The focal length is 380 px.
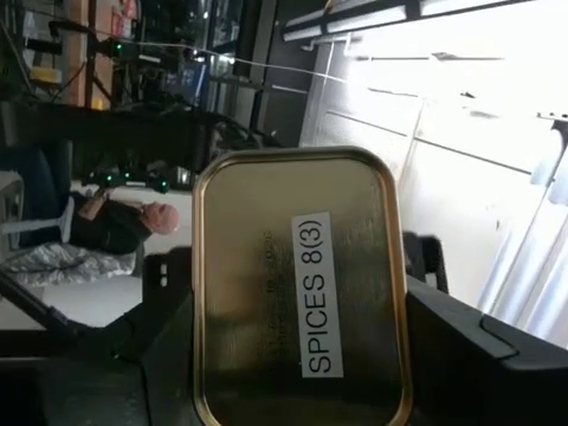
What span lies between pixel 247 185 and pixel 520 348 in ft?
0.20

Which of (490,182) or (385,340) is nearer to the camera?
(385,340)

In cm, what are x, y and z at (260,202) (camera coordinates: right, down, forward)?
(-0.6, -0.2, 9.1)

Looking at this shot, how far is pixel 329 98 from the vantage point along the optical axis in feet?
15.94

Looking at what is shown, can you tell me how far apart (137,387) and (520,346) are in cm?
6.1

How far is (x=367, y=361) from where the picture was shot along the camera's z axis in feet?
0.27

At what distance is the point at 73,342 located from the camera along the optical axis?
59.0 cm

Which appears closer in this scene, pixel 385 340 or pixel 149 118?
pixel 385 340

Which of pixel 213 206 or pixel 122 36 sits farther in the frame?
pixel 122 36

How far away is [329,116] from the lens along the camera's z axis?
4.84m

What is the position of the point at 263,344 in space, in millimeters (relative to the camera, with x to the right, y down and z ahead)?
(-5, 29, 83)

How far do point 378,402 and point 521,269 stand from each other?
1.91 m

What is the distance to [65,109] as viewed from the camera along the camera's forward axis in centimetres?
48.4

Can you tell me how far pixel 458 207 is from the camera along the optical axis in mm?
2798

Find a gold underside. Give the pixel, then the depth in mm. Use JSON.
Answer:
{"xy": [292, 284], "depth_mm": 87}

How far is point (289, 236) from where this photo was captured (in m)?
0.09

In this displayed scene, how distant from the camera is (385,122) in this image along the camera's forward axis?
3760mm

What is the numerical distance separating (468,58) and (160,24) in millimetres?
3223
